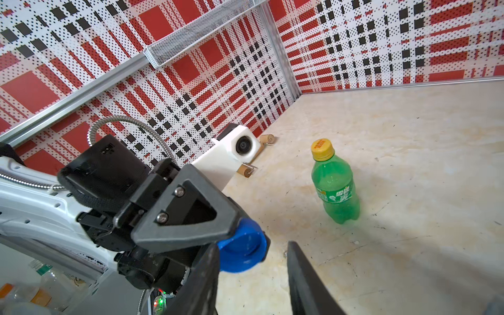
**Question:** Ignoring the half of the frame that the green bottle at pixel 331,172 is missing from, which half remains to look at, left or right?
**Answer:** Right

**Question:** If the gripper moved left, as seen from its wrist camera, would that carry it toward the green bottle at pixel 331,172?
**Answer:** No

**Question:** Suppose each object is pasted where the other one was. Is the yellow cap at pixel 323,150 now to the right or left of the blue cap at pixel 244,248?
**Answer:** Left

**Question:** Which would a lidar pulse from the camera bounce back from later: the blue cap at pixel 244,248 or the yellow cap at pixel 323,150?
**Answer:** The yellow cap

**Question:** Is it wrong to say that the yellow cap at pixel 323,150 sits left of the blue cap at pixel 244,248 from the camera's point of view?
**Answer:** Yes

